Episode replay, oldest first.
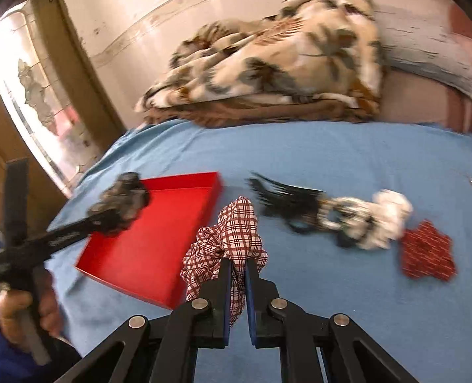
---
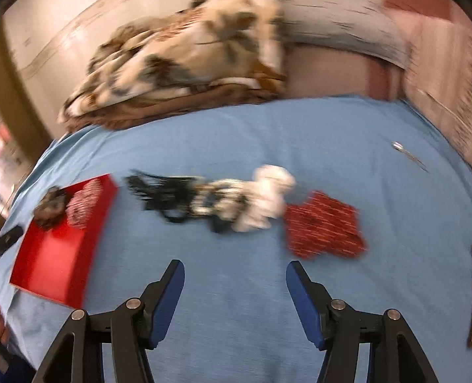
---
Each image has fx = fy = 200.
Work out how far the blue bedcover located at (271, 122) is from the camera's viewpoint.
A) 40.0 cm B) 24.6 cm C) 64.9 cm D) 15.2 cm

A

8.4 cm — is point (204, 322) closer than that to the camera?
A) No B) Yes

A

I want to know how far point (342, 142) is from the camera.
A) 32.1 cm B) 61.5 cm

A

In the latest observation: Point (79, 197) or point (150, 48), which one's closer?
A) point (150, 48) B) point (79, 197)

B

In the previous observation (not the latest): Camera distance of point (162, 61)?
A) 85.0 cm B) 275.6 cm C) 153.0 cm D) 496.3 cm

A

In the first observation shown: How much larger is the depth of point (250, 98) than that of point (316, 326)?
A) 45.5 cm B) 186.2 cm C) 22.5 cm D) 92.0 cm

A

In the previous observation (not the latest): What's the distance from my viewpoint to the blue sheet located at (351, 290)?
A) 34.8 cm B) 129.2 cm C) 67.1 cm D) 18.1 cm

D

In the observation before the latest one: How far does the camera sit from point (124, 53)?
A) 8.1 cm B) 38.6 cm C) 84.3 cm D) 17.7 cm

C

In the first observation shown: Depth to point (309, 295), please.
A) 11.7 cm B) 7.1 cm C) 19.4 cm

C

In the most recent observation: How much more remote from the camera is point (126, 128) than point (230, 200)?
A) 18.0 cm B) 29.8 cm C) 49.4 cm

B

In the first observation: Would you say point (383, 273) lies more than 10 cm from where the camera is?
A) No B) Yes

B

